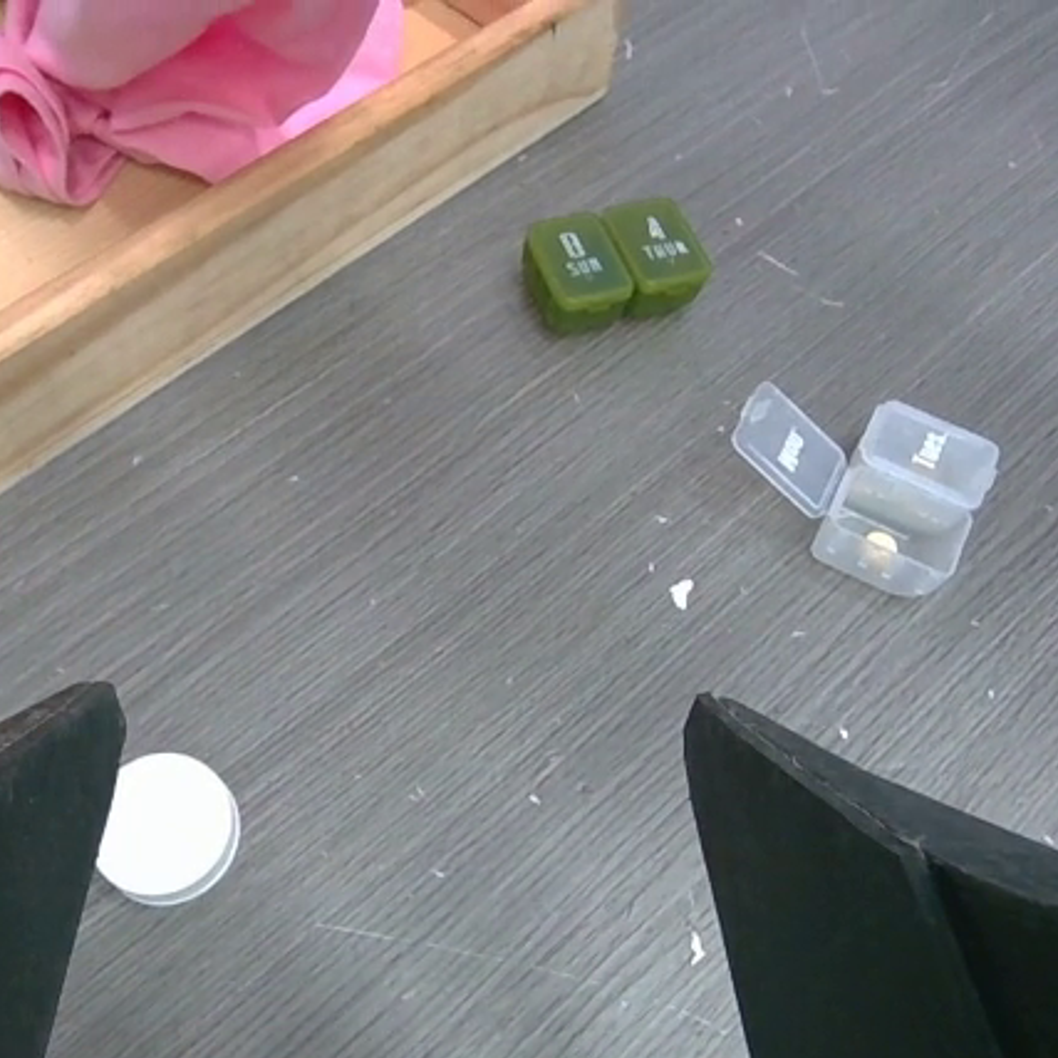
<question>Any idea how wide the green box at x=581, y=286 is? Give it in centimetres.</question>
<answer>3.4</answer>
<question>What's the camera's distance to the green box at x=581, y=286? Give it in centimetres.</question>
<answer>33.2</answer>
